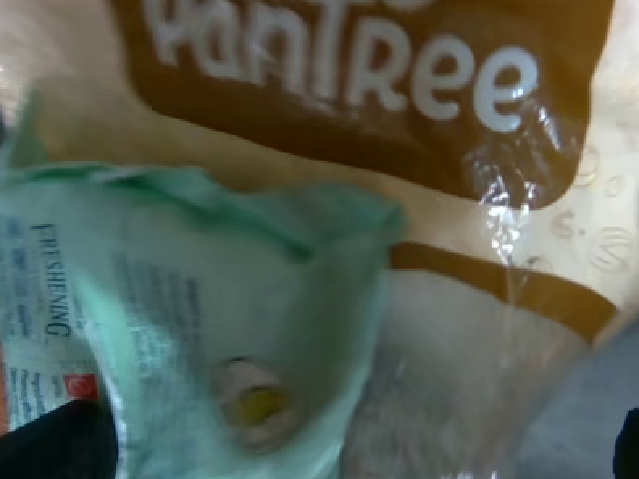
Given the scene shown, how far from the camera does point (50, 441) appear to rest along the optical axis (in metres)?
0.082

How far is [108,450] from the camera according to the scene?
0.091 meters

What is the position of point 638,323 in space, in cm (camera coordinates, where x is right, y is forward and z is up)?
(6.7, 10.5, -1.8)

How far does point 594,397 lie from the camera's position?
11.5 cm

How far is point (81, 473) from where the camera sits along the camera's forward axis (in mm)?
92

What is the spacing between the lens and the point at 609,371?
11.1 centimetres

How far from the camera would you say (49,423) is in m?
0.083

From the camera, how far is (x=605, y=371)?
0.111 metres

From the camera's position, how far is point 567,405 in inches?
4.63

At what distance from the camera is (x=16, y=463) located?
0.075m
